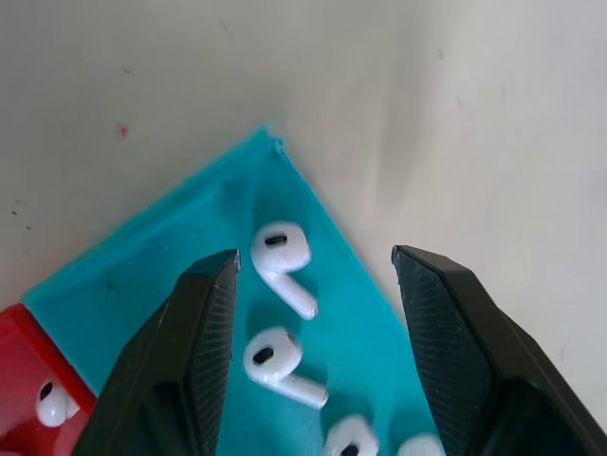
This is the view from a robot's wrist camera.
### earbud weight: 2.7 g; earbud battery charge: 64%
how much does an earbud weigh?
2.7 g

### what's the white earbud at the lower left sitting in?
It's sitting in a red container.

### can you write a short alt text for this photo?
A gripper's two dark ridged fingers reach toward white wireless earbuds on a bright blue surface.

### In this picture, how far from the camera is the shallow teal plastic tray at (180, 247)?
The distance from the camera to the shallow teal plastic tray at (180, 247) comes out to 11.8 centimetres.

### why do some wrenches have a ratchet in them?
A ratchet lets you keep turning a fastener without taking the wrench off and repositioning it each time.

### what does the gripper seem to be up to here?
It looks like it's about to pick up one of the white earbuds.

